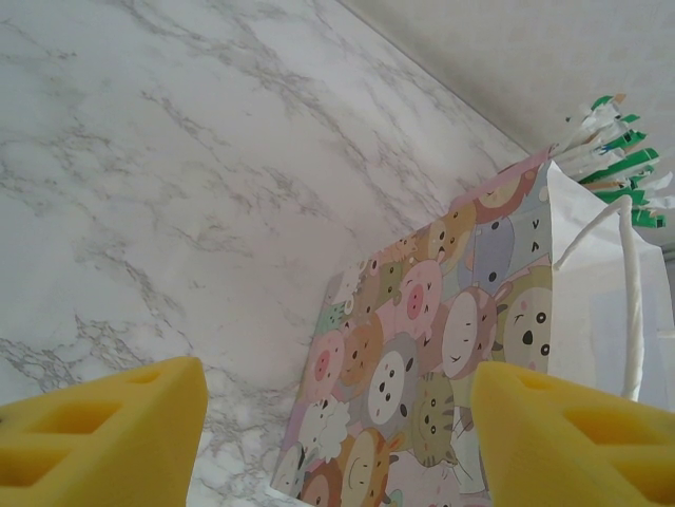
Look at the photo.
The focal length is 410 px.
In camera coordinates, the paper bag at (422, 360) has a depth of 26.4 cm.
In camera coordinates, the spot at (464, 470) has a depth of 19.9 cm.
In camera coordinates, the spot at (97, 199) has a depth of 35.9 cm.
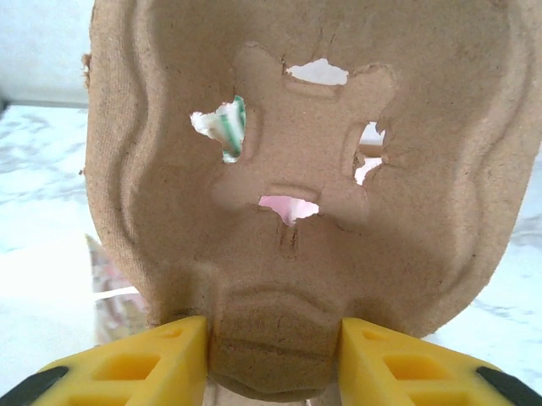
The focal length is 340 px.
In camera coordinates, the spot at (328, 348) has a depth of 8.5 cm.
In camera coordinates, the carrier at (305, 152) has a depth of 9.8 cm.
In camera coordinates, the spot at (411, 255) has a depth of 9.1 cm.
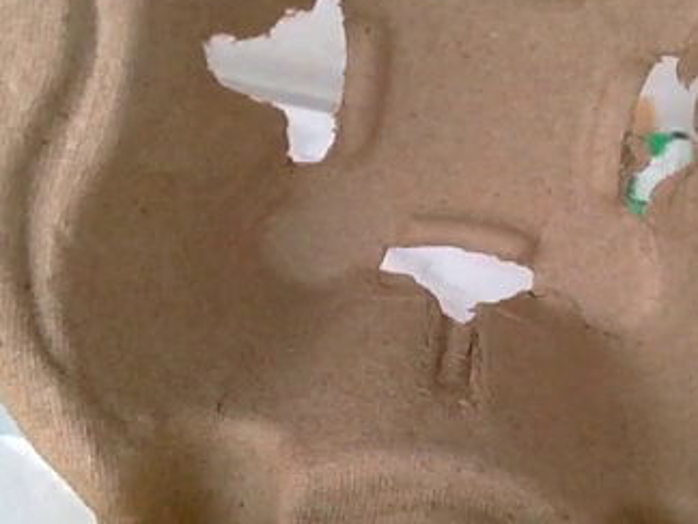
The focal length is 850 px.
In camera coordinates, the spot at (121, 430) has a depth of 8.8 cm.
In camera coordinates, the spot at (162, 311) has a depth of 9.1 cm.
In camera coordinates, the spot at (339, 246) has a depth of 10.0 cm.
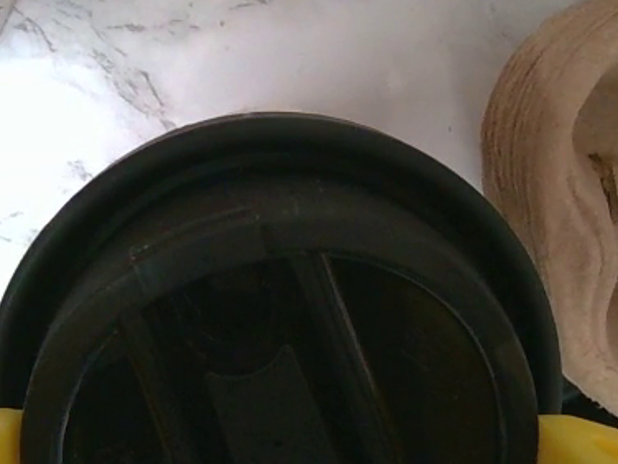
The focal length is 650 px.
In camera coordinates, the spot at (308, 269) has a depth of 8.3 cm.
In camera coordinates, the spot at (132, 117) has a depth of 21.0 cm.
In camera coordinates, the takeout coffee at (273, 356) has a depth of 8.7 cm.
